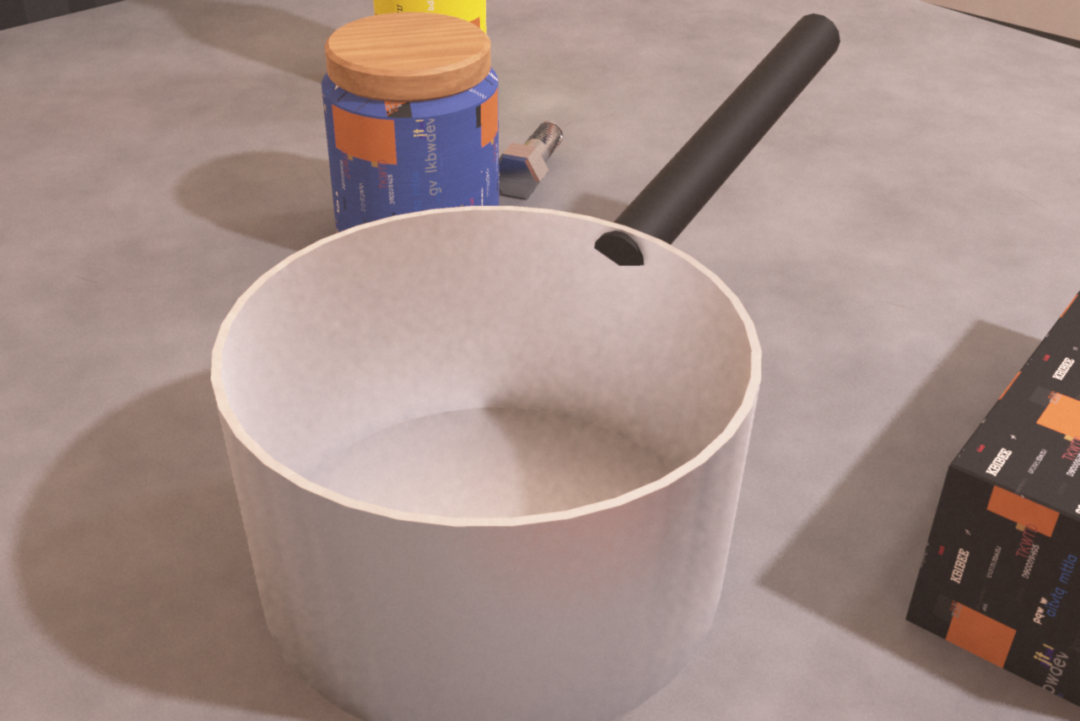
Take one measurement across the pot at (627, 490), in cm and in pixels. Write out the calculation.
True span ≈ 17.3 cm
Endpoints: (496, 206), (699, 646)
Span in pixels = √((699 − 496)² + (646 − 206)²) = 485 px
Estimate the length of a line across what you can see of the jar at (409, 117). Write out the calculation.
True span ≈ 8.0 cm
Endpoints: (326, 126), (498, 109)
Span in pixels = √((498 − 326)² + (126 − 109)²) = 173 px
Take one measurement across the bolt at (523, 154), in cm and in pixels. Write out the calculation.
True span ≈ 2.4 cm
Endpoints: (510, 145), (547, 171)
Span in pixels = √((547 − 510)² + (171 − 145)²) = 45 px
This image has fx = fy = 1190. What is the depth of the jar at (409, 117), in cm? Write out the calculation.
Distance = focal length × true span / span in pixels = 1190 × 8.0 / 173 = 55.0 cm
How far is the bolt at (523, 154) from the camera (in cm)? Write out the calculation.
Distance = focal length × true span / span in pixels = 1190 × 2.4 / 45 = 63.5 cm
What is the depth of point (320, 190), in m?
0.650
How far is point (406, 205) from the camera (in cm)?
55.3
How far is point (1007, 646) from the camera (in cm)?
38.3
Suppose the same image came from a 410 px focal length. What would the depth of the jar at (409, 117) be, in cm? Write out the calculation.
Distance = focal length × true span / span in pixels = 410 × 8.0 / 173 = 19.0 cm
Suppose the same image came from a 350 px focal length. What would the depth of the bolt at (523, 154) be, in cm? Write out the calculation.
Distance = focal length × true span / span in pixels = 350 × 2.4 / 45 = 18.7 cm
